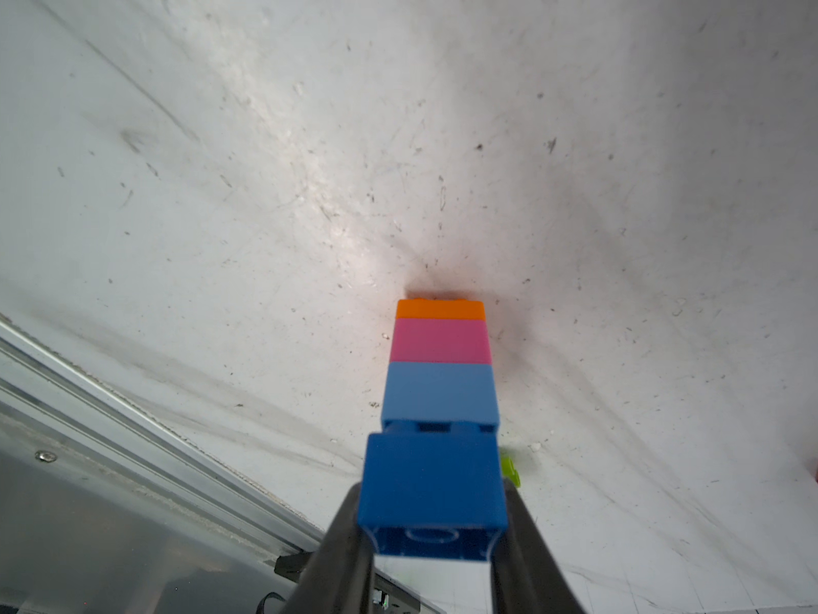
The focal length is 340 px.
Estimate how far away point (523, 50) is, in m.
0.08
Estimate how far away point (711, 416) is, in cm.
17.5
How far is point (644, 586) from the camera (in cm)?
36.6
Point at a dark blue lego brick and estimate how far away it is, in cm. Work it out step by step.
Pixel: (430, 508)
Edge pixels: (362, 485), (503, 494)
Size in the image = √((503 - 362)² + (494 - 485)²) = 141 px
True size ≈ 3.0 cm
Depth = focal length · true size / size in the image = 340 · 3.0 / 141 = 7.2 cm
